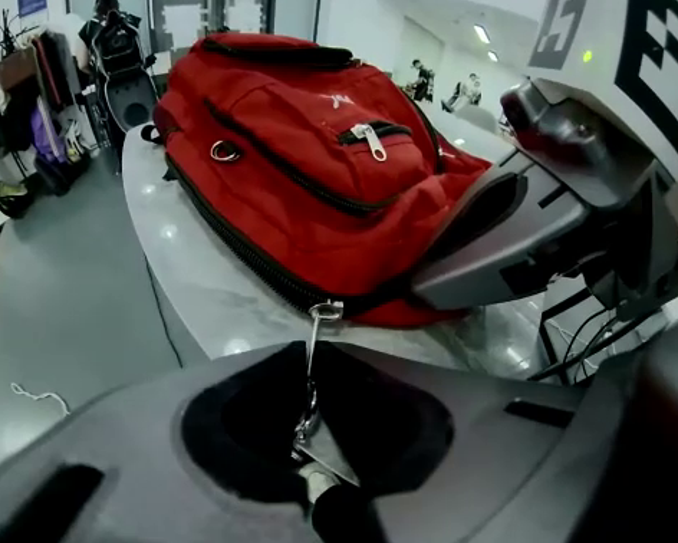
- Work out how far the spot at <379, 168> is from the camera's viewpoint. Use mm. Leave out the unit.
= 164
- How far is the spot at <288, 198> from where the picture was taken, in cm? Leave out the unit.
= 15.8
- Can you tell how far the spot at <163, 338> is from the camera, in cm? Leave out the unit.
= 75.2
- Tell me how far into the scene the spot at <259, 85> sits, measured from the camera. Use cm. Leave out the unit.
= 14.9
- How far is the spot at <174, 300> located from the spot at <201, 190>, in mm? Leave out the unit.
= 88
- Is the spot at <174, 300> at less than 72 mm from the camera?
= No
